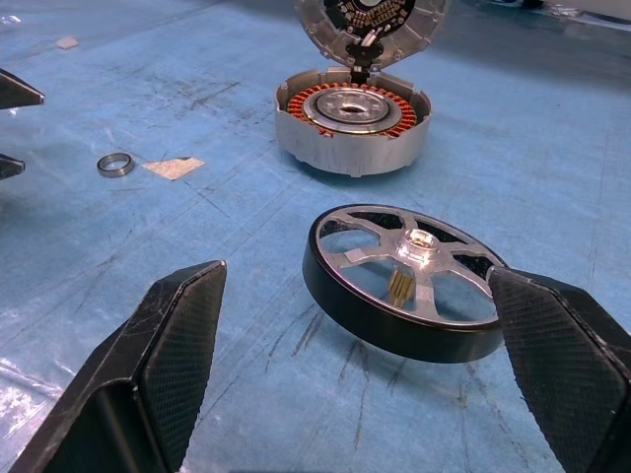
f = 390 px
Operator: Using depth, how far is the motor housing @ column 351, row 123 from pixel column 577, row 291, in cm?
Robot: About 16.7 centimeters.
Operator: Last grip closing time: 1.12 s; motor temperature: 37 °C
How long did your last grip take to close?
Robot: 1.12 seconds
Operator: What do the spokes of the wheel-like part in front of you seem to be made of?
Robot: The spokes seem to be made of metal.
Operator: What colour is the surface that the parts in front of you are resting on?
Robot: The surface is blue.
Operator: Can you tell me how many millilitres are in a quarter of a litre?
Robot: 250 millilitres
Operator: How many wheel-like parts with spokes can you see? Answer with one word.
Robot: One
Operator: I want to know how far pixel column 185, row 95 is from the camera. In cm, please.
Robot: About 30.9 centimeters.
